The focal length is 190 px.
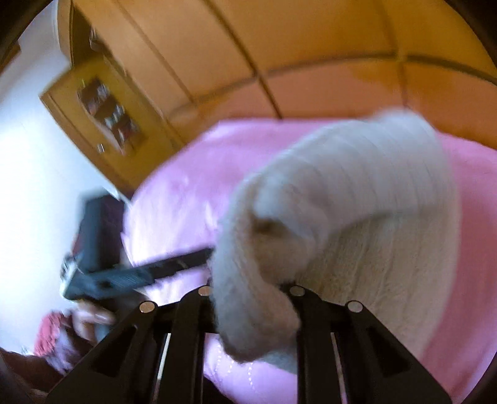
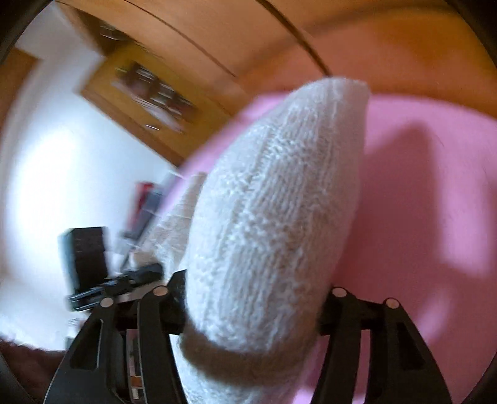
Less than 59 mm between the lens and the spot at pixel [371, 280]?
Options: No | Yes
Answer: No
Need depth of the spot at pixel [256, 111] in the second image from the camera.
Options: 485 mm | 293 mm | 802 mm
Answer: 485 mm
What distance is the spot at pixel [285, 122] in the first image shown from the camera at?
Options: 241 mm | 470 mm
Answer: 470 mm
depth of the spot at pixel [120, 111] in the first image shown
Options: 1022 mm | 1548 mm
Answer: 1548 mm
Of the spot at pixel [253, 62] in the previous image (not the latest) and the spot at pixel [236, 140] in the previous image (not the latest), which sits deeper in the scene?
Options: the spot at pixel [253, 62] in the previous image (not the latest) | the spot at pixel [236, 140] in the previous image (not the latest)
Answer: the spot at pixel [236, 140] in the previous image (not the latest)
